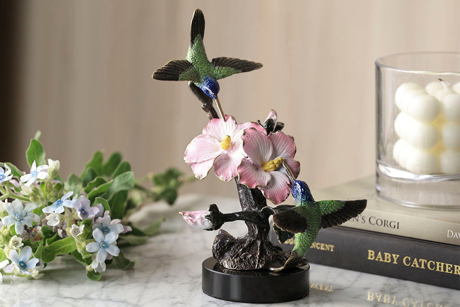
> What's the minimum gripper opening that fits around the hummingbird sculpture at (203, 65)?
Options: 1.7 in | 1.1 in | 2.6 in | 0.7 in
2.6 in
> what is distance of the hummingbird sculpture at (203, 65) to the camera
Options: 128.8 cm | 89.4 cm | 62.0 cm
62.0 cm
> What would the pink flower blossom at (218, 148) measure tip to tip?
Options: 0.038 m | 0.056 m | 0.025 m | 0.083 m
0.056 m
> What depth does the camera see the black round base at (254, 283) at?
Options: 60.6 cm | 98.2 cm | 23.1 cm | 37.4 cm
60.6 cm
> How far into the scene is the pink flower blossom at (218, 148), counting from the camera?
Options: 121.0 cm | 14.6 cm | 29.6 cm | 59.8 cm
59.8 cm
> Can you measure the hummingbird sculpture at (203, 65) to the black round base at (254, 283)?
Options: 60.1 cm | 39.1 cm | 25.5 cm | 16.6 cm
16.6 cm
